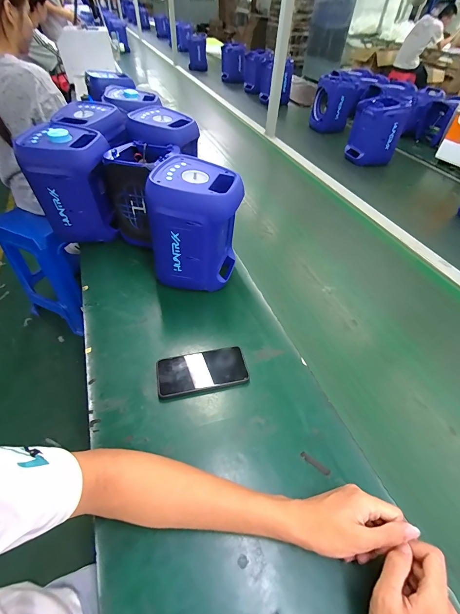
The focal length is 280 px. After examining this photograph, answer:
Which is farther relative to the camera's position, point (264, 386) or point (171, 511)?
point (264, 386)

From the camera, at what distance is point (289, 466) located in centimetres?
42.7

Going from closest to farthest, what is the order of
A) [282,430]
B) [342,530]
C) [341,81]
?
[342,530] < [282,430] < [341,81]

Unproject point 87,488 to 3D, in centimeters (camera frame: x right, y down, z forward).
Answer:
(-16.7, 21.4, 32.8)

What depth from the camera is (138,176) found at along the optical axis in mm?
634

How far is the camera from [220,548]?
358 millimetres

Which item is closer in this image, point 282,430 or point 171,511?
point 171,511

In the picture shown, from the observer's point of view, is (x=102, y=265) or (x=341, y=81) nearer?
(x=102, y=265)

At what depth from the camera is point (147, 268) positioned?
712 mm

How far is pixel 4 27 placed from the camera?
3.102 feet

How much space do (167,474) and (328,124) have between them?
1.80 metres

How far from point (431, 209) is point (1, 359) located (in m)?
2.20

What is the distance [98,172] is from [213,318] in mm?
428

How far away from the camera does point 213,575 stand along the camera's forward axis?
0.34 metres

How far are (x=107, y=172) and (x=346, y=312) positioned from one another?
0.65 metres

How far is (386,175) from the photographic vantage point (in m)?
1.33

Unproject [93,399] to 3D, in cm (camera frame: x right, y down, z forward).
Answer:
(-23.6, 15.9, 48.2)

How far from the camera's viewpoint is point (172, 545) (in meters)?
0.36

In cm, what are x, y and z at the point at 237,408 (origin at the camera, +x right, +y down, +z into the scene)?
(1.2, 17.7, 48.4)

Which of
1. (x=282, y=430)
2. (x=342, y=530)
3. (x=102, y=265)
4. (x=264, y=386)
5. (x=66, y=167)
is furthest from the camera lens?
(x=102, y=265)

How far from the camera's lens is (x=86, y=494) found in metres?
0.33

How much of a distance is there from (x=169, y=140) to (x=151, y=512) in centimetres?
78.7

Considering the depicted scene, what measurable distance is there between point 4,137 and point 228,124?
3.622 feet
